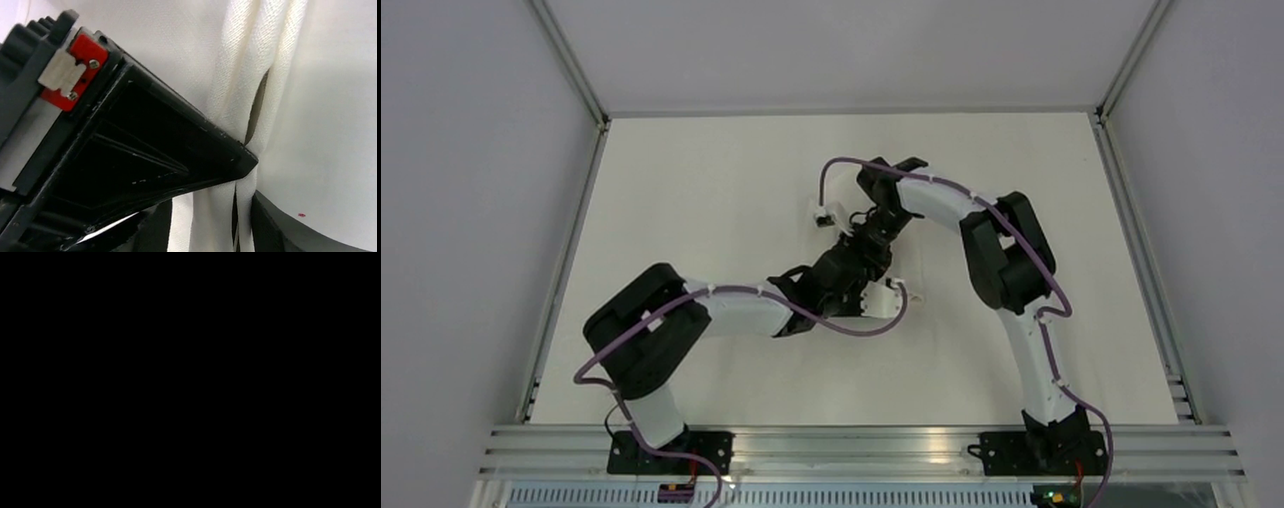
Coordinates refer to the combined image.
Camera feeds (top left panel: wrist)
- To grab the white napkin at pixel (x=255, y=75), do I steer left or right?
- Right
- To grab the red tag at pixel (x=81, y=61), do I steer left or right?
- Left
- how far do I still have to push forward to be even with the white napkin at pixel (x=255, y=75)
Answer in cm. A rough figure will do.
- Approximately 2 centimetres
